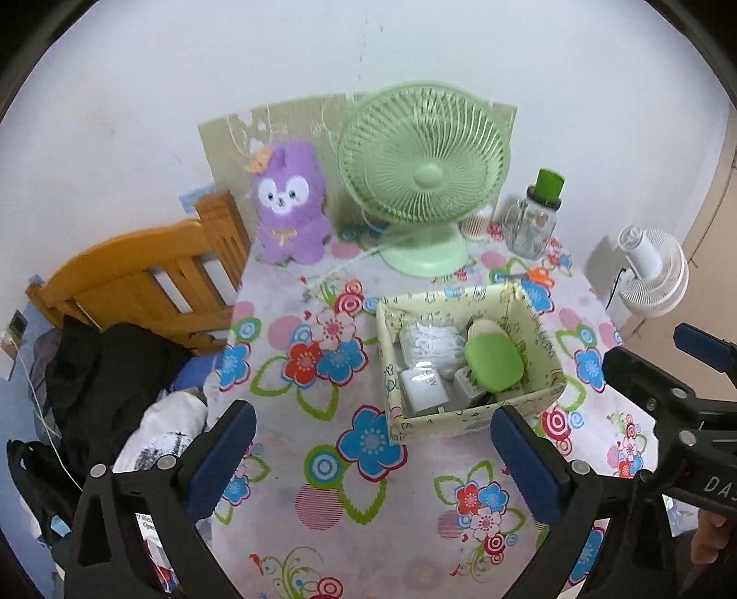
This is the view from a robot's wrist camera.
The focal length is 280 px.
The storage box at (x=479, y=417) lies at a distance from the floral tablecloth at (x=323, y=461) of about 19.1 centimetres.
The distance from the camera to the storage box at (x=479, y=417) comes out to 25.6 centimetres.
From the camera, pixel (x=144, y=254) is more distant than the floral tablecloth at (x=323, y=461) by 17.6 centimetres.
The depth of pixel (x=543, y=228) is 44.9 centimetres.
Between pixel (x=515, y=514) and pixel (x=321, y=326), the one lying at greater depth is pixel (x=321, y=326).
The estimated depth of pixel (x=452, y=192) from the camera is 31.3 centimetres.
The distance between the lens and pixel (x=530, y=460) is 7.5 centimetres.
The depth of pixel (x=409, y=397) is 32.8 centimetres.
